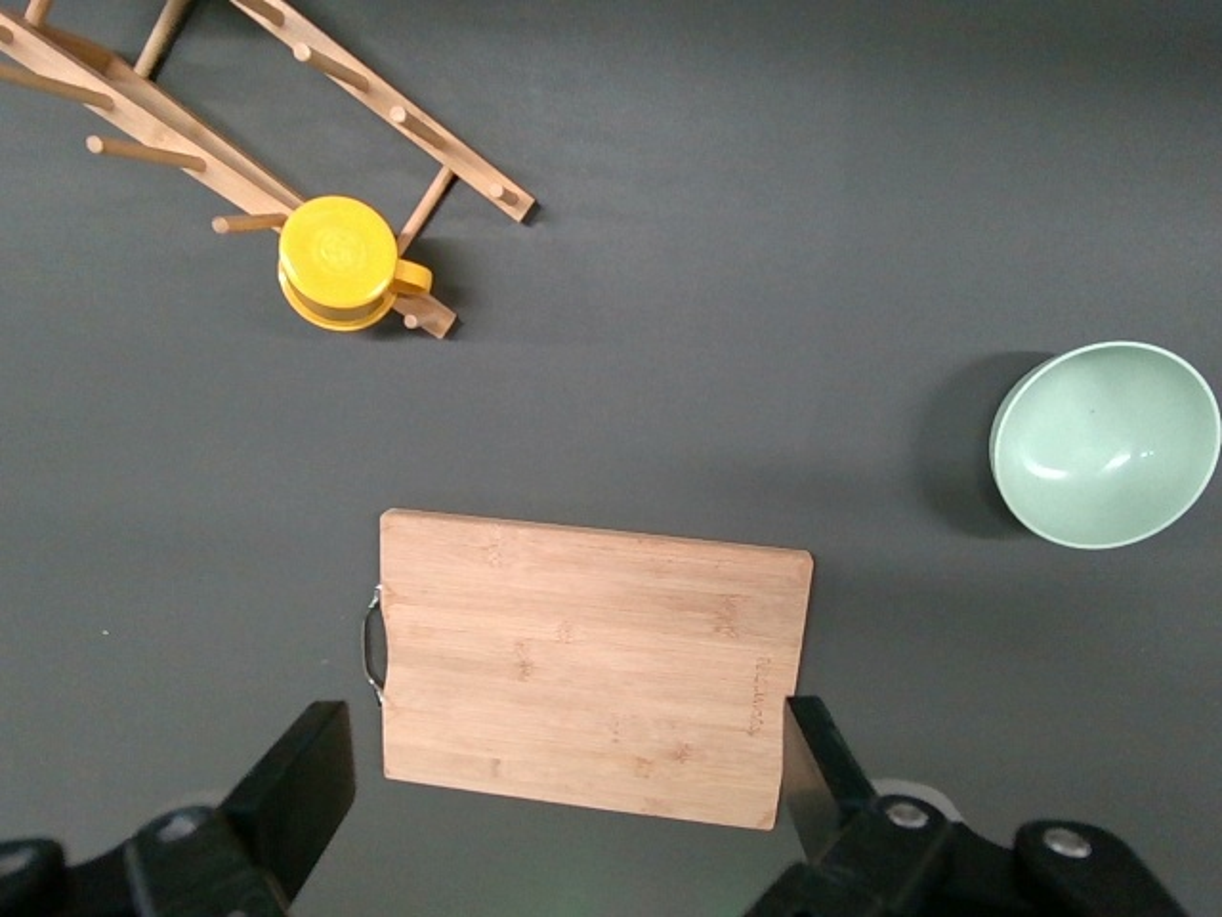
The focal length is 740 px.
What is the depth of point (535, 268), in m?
0.528
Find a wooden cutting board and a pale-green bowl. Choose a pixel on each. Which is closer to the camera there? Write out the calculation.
Wooden cutting board: at (579, 667), depth ≈ 58.0 cm
Pale-green bowl: at (1104, 440), depth ≈ 50.1 cm
Comparison: 50.1 < 58.0
Answer: pale-green bowl
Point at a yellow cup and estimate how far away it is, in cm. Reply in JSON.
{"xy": [340, 268], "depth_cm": 43.6}
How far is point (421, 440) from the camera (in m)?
0.566
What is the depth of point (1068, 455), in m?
0.507
